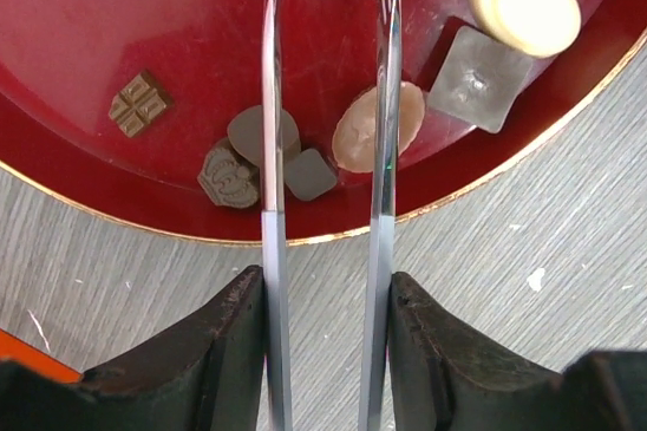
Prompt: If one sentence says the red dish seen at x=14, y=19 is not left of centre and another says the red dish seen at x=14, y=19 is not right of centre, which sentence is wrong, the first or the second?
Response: the first

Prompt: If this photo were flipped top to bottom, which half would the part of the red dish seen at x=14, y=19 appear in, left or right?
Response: left

